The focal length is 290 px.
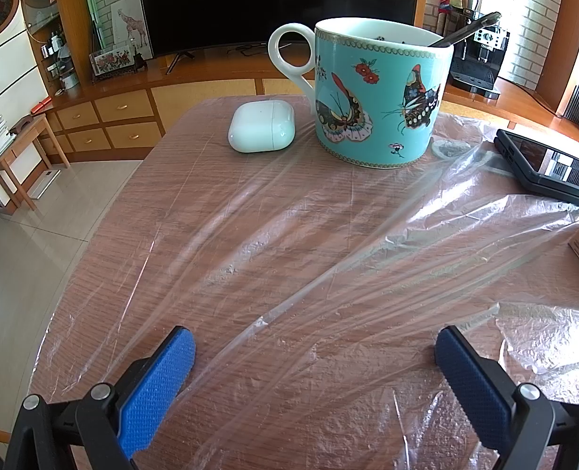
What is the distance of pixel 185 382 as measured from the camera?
10.1cm

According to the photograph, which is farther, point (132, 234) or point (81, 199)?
point (81, 199)

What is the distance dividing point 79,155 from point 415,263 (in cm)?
230.2

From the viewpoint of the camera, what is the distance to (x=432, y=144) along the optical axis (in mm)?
187

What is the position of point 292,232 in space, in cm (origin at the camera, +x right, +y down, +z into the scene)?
(0.1, -0.1, 14.4)

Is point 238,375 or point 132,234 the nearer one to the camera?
point 238,375

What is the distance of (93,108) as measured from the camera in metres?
1.32

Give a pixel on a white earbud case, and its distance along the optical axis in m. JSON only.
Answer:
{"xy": [261, 126], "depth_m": 0.182}

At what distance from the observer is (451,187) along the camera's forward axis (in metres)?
0.16

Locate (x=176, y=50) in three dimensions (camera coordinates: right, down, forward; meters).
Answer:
(-0.582, -0.928, 1.165)

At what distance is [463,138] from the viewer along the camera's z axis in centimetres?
19.2

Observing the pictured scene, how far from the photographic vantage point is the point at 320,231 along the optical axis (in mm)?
143

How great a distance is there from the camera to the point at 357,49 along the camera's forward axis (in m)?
0.12

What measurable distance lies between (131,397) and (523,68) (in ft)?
6.29

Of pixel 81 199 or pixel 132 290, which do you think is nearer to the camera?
pixel 132 290

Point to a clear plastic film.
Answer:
[364,246]

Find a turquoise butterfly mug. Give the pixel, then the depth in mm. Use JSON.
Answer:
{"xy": [378, 100], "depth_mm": 138}

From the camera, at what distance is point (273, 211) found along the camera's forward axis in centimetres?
15.4

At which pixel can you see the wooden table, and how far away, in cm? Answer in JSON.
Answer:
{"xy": [166, 190], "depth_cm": 17.4}

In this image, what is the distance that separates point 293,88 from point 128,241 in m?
1.07

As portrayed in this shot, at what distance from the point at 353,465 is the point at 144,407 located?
74 mm
